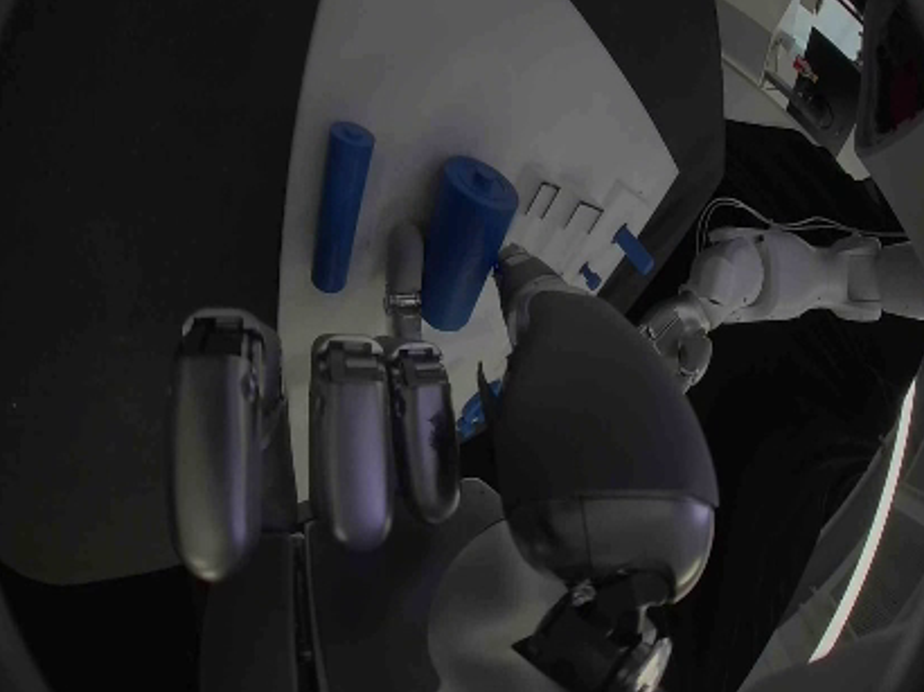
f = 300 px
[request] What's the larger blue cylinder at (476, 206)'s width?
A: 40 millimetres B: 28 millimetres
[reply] B
